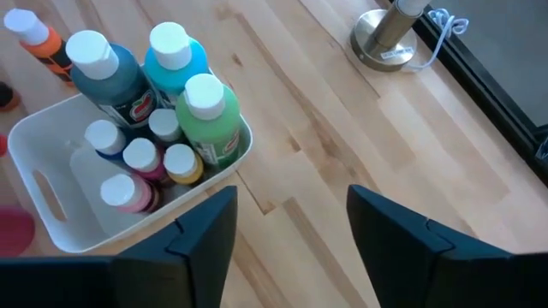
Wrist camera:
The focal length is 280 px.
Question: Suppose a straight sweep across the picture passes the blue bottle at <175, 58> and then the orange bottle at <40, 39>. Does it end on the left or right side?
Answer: left

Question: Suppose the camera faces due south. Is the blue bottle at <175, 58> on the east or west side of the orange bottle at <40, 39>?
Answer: west

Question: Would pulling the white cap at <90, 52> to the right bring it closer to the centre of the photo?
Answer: yes

